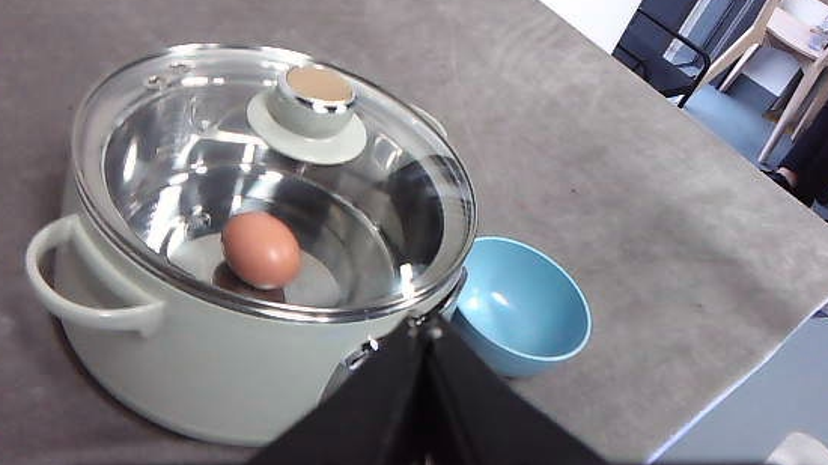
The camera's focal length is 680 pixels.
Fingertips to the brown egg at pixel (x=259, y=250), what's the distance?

~318 mm

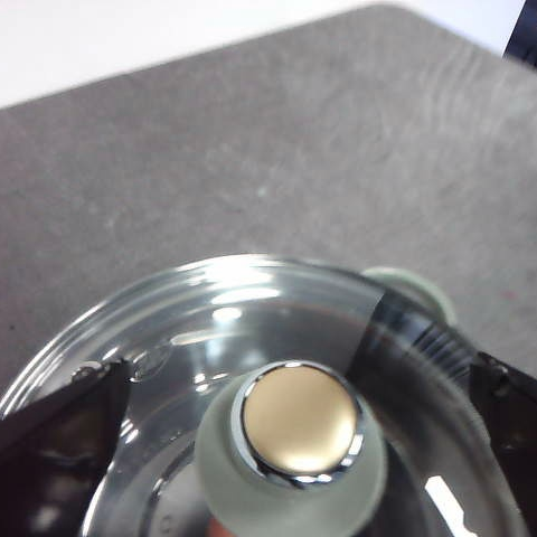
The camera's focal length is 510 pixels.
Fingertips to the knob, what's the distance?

~48 mm

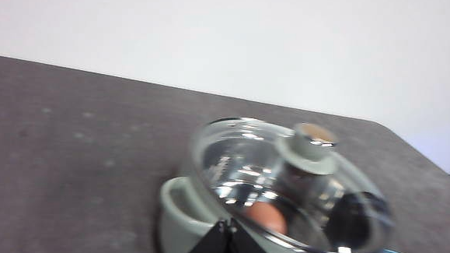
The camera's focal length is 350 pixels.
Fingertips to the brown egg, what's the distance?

~283 mm

